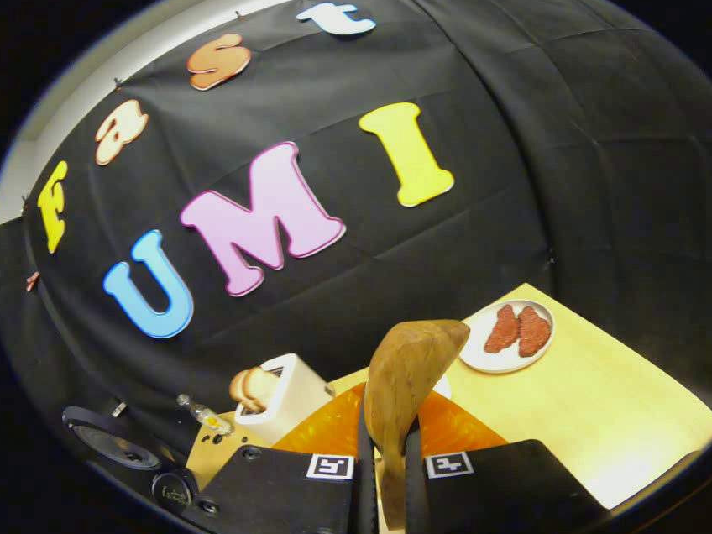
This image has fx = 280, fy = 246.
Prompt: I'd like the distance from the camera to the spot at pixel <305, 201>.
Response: 649 millimetres

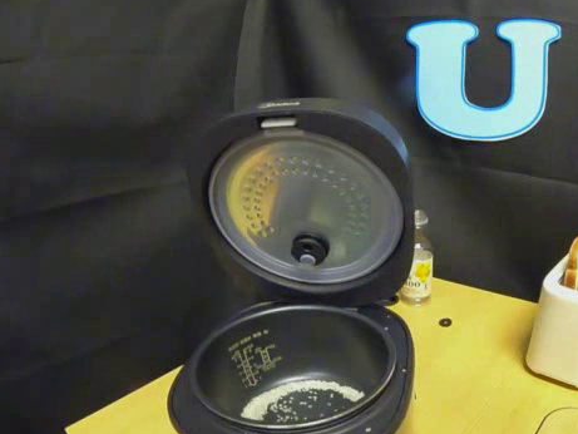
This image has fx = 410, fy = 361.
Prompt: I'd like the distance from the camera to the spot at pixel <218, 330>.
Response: 445 millimetres

